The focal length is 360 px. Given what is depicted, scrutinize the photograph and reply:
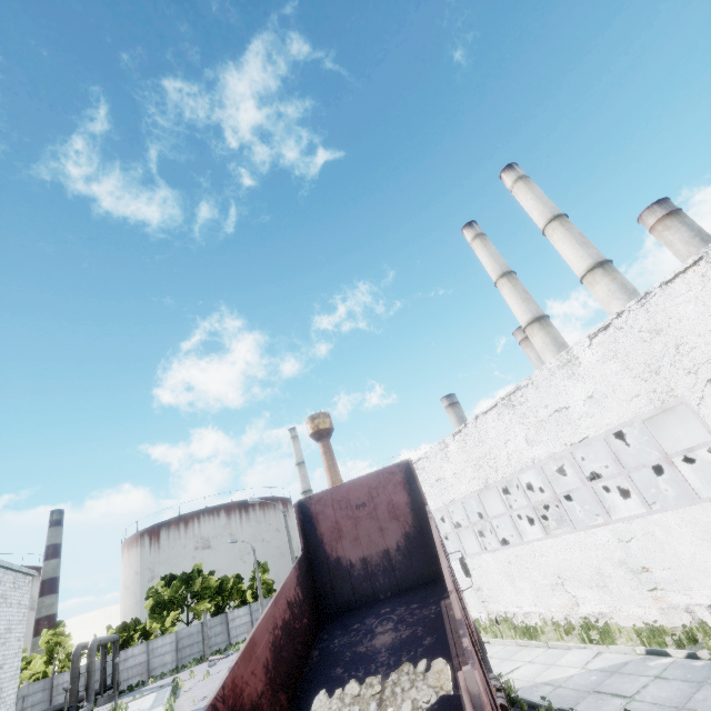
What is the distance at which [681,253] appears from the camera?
6144 centimetres

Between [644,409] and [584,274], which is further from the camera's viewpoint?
[584,274]

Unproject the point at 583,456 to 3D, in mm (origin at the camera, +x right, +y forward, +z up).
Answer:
(19236, 29953, -8471)

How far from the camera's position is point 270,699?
16.6ft

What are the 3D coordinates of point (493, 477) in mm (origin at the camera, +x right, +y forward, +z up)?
(5973, 15352, -5253)

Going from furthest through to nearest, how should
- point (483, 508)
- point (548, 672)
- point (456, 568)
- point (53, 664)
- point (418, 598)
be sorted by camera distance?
1. point (53, 664)
2. point (456, 568)
3. point (483, 508)
4. point (548, 672)
5. point (418, 598)

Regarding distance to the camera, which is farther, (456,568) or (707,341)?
(456,568)

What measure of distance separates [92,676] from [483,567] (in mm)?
32356

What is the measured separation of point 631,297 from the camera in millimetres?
27219

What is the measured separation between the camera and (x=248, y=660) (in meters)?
4.93

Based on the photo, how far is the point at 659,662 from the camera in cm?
845

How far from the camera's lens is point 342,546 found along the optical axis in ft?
27.2

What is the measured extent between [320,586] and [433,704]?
391 cm

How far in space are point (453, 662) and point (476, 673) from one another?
2685mm

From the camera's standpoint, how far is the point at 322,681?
19.0 ft

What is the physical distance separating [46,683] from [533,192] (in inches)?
2770

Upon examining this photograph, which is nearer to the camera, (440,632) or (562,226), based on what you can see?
(440,632)

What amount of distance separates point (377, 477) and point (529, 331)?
31177mm

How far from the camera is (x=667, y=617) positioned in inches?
395

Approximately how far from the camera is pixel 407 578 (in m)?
7.65

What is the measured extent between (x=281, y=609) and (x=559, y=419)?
10.8 m

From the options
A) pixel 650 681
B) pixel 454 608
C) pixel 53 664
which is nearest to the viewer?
pixel 454 608

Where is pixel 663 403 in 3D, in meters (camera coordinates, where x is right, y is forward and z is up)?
(8.54, 9.85, -1.34)
